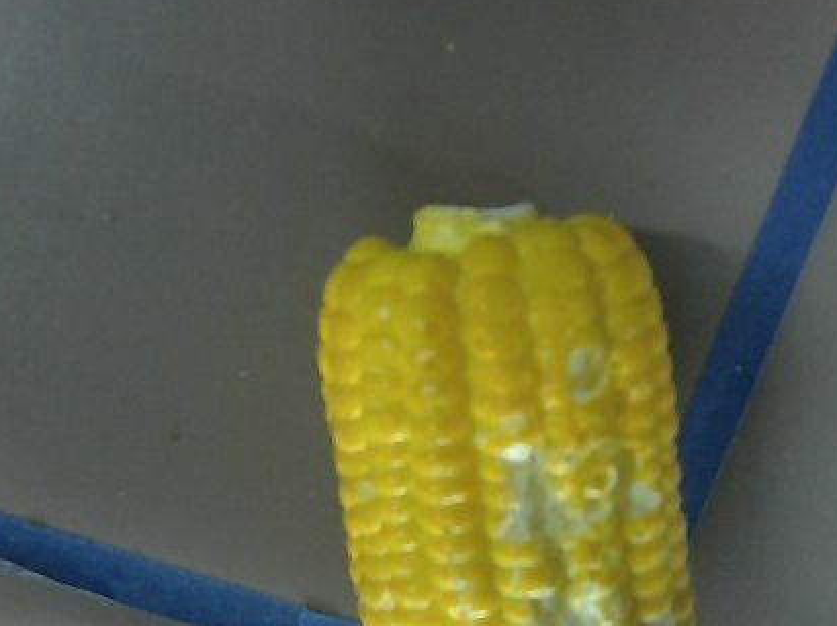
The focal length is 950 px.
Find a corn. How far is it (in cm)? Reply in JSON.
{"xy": [492, 359], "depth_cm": 12.2}
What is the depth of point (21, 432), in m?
0.168
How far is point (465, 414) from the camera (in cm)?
12.3
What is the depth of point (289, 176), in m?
0.162
